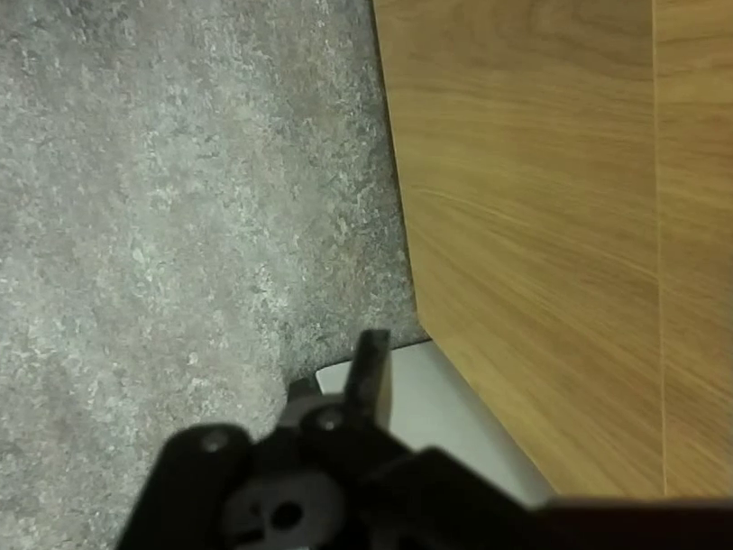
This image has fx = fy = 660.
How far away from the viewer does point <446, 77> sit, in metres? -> 0.537 m
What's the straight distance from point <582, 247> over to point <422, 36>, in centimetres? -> 30.3 cm
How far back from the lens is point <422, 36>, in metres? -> 0.582 m
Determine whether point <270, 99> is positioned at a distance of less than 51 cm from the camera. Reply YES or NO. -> NO
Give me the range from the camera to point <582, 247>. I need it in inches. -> 14.3 in
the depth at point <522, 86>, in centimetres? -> 39.7 cm
